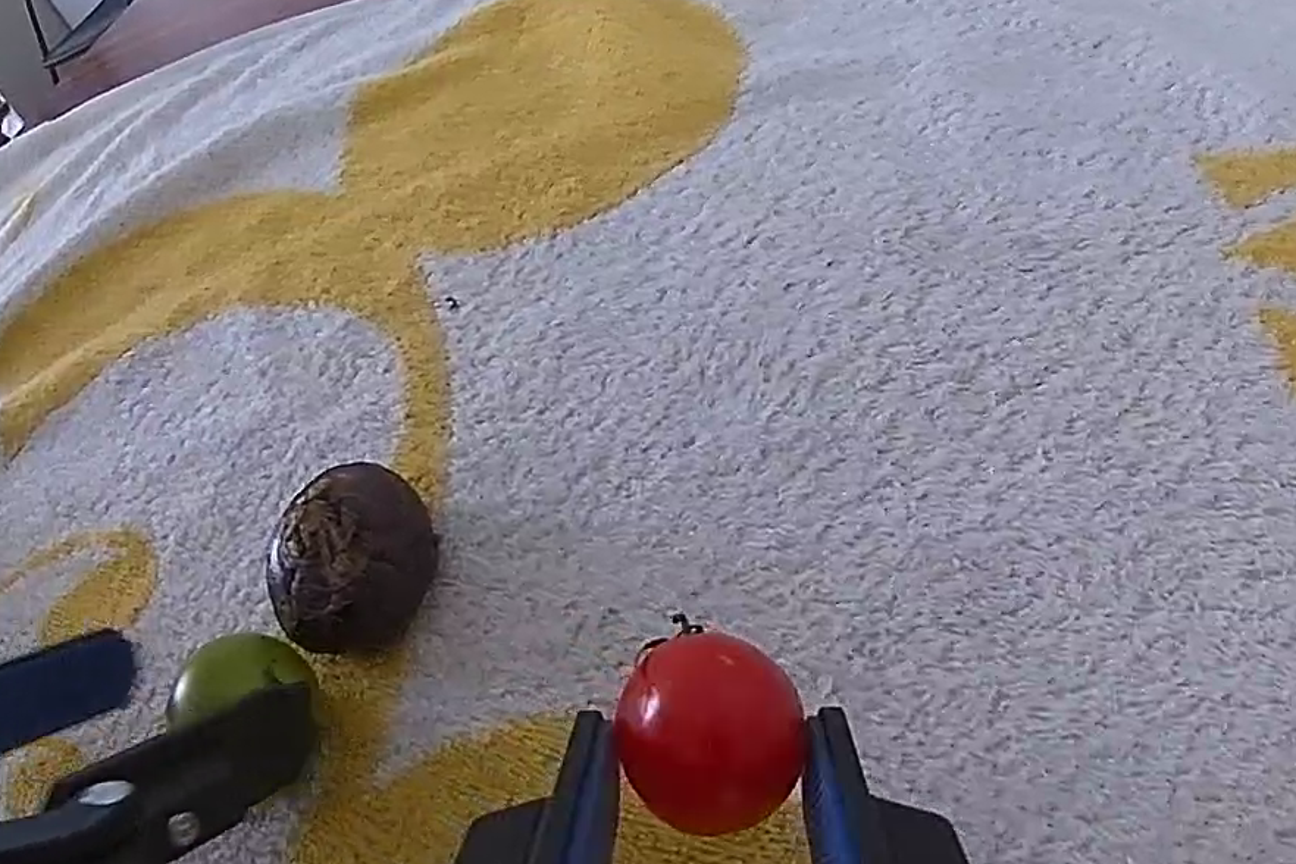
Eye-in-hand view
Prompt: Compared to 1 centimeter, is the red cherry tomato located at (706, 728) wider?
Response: Yep

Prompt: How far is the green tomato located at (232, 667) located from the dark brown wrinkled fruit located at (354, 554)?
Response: 3 centimeters

